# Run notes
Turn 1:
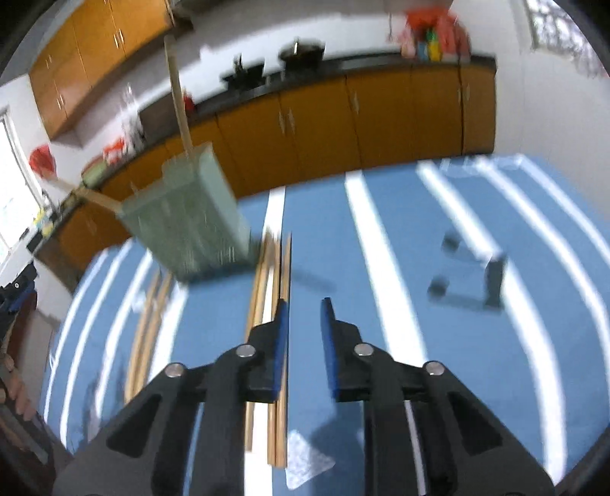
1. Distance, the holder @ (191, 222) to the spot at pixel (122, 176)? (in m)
1.635 metres
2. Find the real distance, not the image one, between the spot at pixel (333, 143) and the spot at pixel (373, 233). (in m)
1.200 metres
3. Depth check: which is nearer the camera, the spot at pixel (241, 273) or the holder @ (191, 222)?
The holder @ (191, 222)
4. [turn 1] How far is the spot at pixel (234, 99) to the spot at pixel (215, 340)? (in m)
1.369 metres
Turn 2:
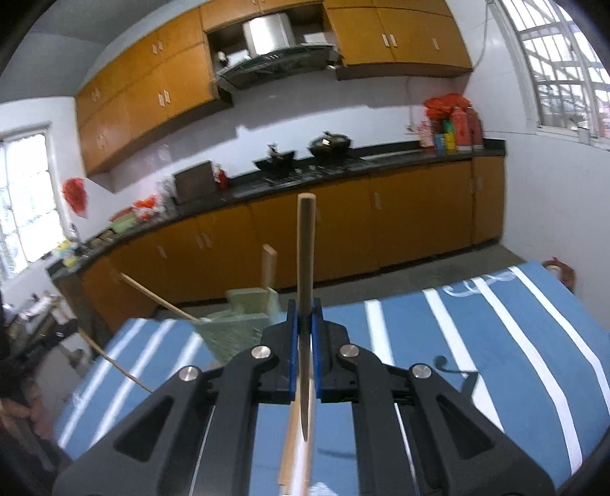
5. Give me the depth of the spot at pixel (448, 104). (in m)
1.362 metres
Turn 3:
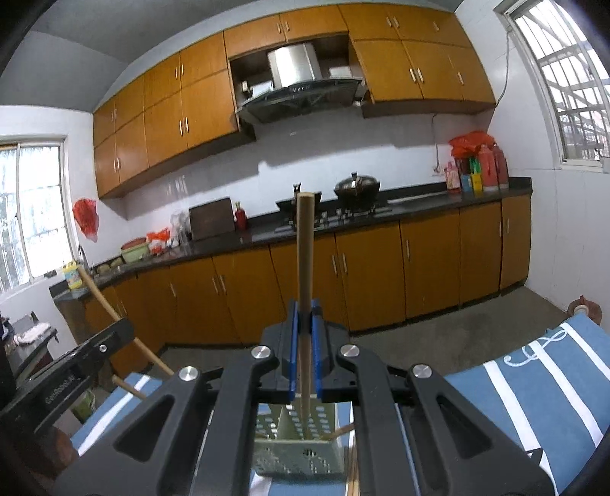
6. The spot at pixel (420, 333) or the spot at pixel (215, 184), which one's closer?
The spot at pixel (420, 333)
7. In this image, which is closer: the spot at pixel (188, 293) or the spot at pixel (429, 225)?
The spot at pixel (429, 225)
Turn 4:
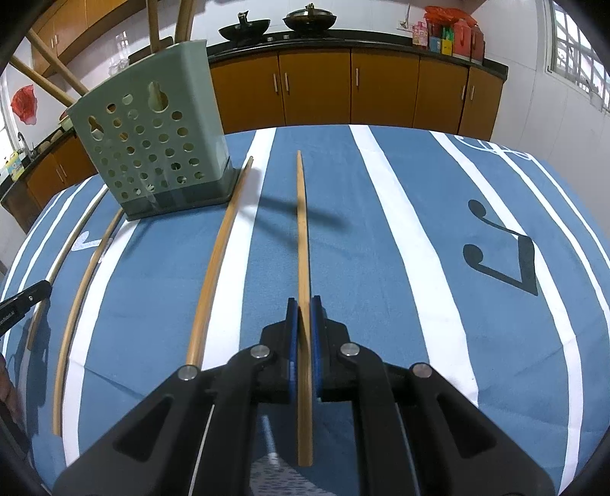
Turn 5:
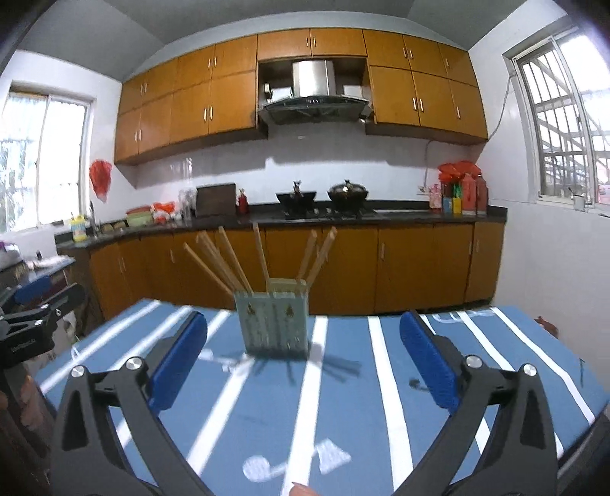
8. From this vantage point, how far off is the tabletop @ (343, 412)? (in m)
0.289 metres
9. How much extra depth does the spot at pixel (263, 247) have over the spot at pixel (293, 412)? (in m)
1.305 metres
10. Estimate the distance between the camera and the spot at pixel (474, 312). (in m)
0.526 metres
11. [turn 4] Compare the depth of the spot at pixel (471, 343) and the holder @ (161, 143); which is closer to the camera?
The spot at pixel (471, 343)
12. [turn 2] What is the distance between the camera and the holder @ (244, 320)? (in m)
0.289 metres
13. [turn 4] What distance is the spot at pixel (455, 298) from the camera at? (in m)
0.127 metres
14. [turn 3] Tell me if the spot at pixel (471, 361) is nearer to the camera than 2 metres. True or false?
True
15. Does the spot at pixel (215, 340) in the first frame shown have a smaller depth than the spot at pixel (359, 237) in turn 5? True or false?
True
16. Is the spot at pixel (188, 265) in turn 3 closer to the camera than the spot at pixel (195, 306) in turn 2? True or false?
True
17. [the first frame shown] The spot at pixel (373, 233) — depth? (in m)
0.281 metres
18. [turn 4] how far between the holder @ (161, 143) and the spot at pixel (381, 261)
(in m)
0.189 metres
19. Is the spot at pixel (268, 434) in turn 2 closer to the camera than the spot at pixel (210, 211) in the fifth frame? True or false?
True
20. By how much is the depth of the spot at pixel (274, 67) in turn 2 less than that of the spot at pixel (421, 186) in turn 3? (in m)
0.414 metres
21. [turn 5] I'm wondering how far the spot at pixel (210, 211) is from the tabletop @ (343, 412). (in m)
2.115 metres
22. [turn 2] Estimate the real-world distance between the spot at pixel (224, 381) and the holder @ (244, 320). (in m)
0.240 metres
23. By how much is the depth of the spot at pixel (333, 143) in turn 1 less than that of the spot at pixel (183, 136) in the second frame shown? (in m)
0.440 metres
